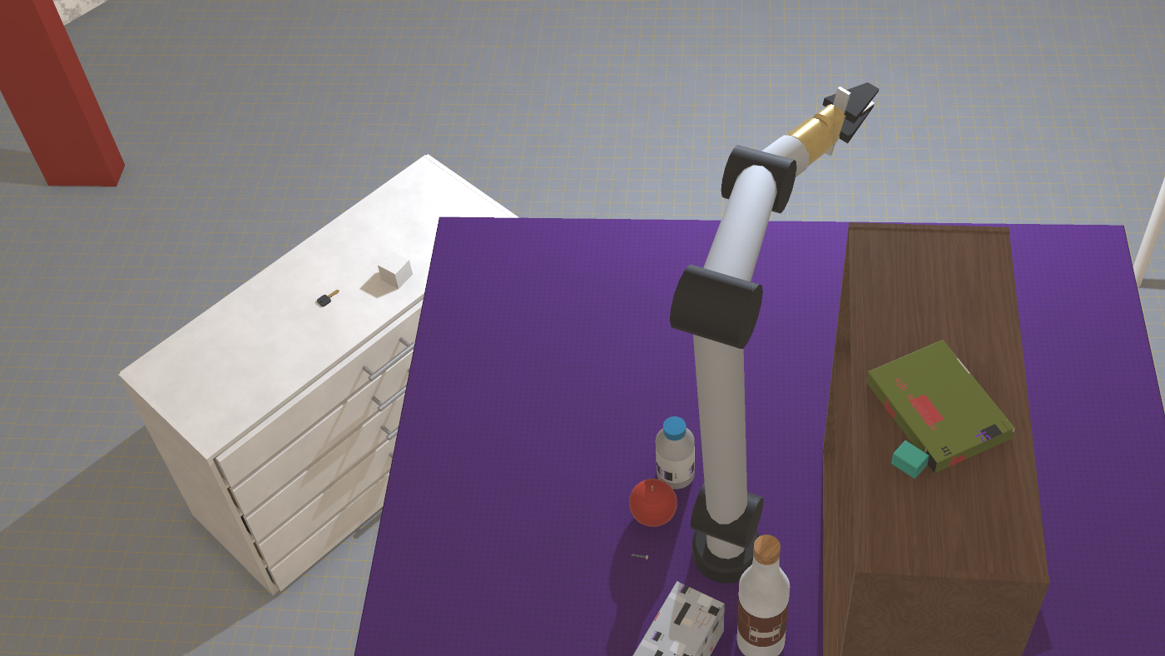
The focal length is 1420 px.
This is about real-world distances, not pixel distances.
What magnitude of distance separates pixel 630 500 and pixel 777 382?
0.307 metres

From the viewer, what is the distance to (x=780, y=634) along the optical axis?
173.8cm

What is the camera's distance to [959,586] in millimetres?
1333

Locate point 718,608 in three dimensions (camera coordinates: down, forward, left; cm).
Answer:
(34.4, 174.2, -16.7)

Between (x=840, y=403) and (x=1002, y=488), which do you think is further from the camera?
(x=840, y=403)

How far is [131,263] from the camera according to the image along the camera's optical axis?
134.96 inches

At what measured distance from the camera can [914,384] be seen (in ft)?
4.723

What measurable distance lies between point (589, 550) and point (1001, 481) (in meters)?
0.661

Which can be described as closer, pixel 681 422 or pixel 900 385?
pixel 900 385

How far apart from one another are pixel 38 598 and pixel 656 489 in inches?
62.30

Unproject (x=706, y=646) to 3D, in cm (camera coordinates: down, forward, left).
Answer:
(39.1, 174.7, -15.3)

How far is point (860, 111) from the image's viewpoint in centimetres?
181.2

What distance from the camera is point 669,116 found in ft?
11.898

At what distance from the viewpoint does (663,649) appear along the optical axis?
5.619 feet

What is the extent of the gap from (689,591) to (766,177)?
0.516 m

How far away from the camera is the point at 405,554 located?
190.7 centimetres

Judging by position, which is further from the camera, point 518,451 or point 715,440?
point 518,451

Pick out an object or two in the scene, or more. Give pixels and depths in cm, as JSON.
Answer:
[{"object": "bottle", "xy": [675, 454], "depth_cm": 188.0}]
